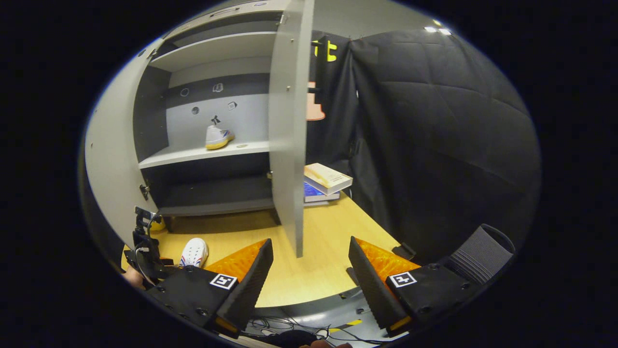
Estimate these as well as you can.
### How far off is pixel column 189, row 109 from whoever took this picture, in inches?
17.8 in

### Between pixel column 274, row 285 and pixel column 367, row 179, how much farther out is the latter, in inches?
28.2 in

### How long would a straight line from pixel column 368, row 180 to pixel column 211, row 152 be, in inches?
36.9 in

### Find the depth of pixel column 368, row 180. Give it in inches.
39.5 in

